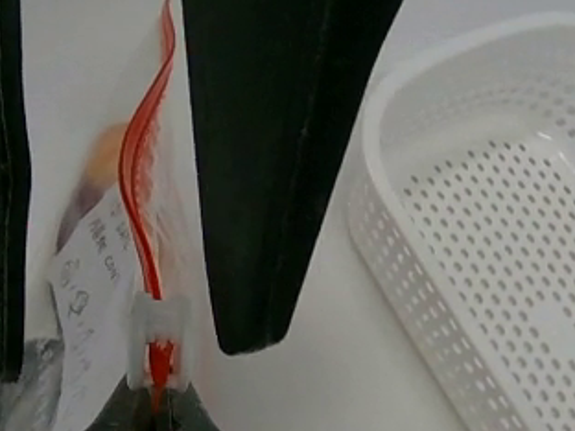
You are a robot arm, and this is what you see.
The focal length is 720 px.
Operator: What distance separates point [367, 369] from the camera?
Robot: ~43.6 centimetres.
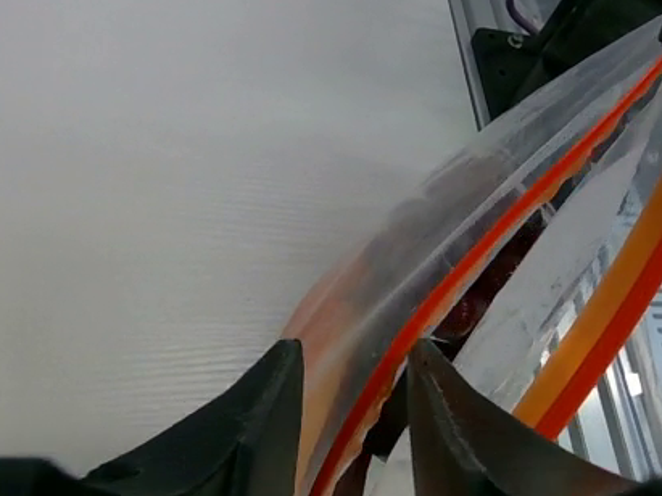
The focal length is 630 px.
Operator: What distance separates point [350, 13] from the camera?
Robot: ~50.2 centimetres.
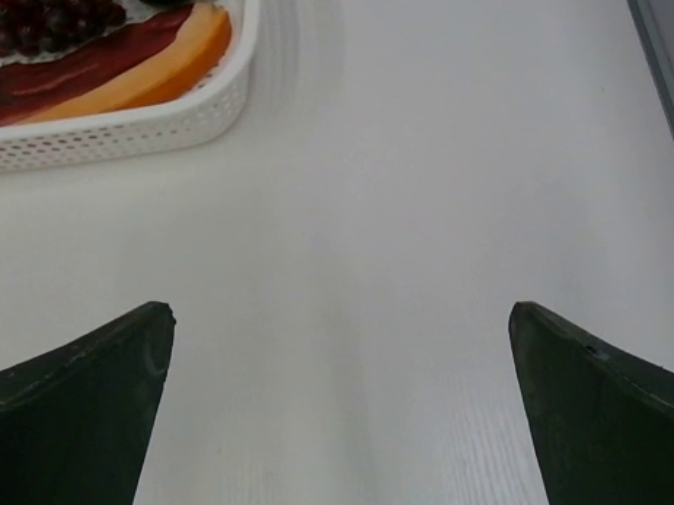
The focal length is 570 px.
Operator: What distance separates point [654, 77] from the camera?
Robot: ~46.4 centimetres.
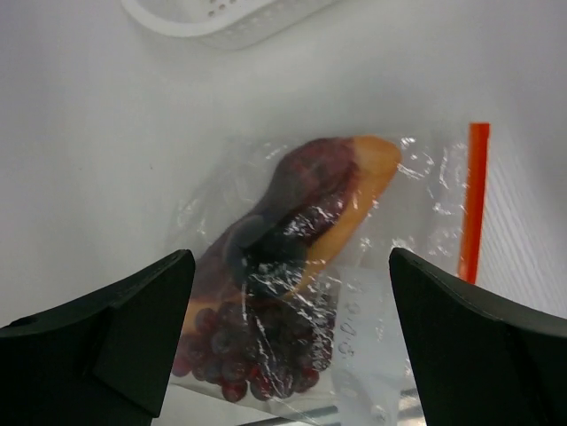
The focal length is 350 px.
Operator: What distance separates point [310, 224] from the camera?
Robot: ~26.4 centimetres.
